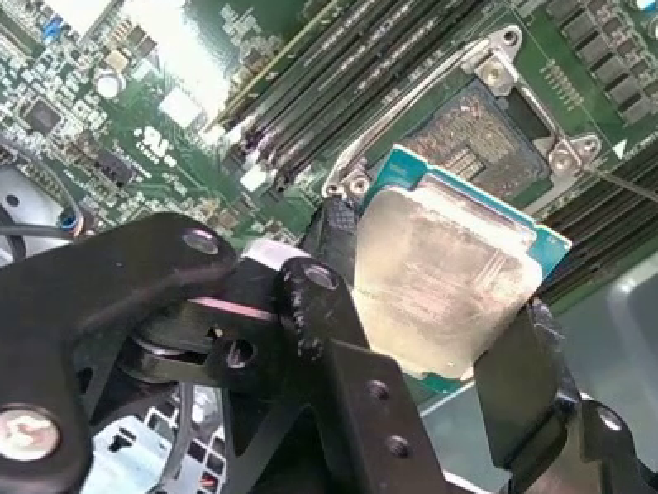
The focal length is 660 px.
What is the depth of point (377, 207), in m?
0.136
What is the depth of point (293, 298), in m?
0.106
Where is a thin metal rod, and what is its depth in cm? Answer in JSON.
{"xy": [653, 195], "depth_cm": 28.0}
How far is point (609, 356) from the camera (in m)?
0.281
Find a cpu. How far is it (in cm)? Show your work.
Position in the image: (443, 276)
Edge pixels: (356, 230), (511, 319)
Apparent size = sqrt((511 - 356)^2 + (319 - 230)^2) = 179 px
Physical size ≈ 4.1 cm
Distance = focal length * physical size / apparent size = 660 * 4.1 / 179 = 15.1 cm
